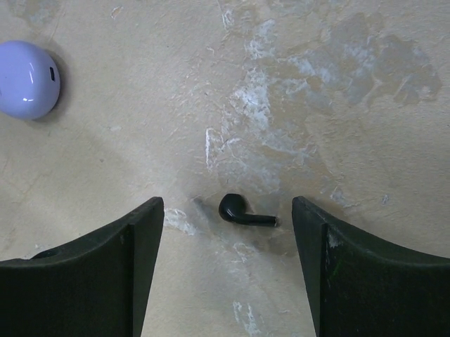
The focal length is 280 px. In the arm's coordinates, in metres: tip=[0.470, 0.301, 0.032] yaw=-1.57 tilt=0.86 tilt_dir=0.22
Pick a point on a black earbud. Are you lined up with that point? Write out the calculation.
Black earbud: at (233, 205)
Where the gripper would land if it went straight down: (232, 198)
Offset right in the image ≈ 0.002 m
Offset up in the image ≈ -0.004 m
Image right, in the arm's axes = (cos(yaw), sin(yaw)) = (cos(-1.57), sin(-1.57)) = (0.001, -1.000)
Image up, in the arm's axes = (-sin(yaw), cos(yaw)) = (1.000, 0.001)
Move = offset right × image right + offset up × image up = 0.002 × (0.001, -1.000) + (-0.004) × (1.000, 0.001) = (-0.004, -0.002) m
Target = tip + move = (0.470, 0.301) + (-0.004, -0.002) = (0.466, 0.299) m
Distance to move = √((-0.004)² + (-0.002)²) = 0.004 m
Lined up (within 0.02 m)? 0.004 < 0.02, so yes
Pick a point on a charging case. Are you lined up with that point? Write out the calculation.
Charging case: at (30, 83)
Where the gripper would land if it went straight down: (232, 198)
Offset right in the image ≈ -0.122 m
Offset up in the image ≈ 0.069 m
Image right, in the arm's axes = (cos(yaw), sin(yaw)) = (cos(-1.57), sin(-1.57)) = (0.001, -1.000)
Image up, in the arm's axes = (-sin(yaw), cos(yaw)) = (1.000, 0.001)
Move = offset right × image right + offset up × image up = -0.122 × (0.001, -1.000) + 0.069 × (1.000, 0.001) = (0.069, 0.122) m
Target = tip + move = (0.470, 0.301) + (0.069, 0.122) = (0.539, 0.423) m
Distance to move = √(0.069² + 0.122²) = 0.140 m
Lined up (within 0.02 m)? 0.140 ≥ 0.02, so no
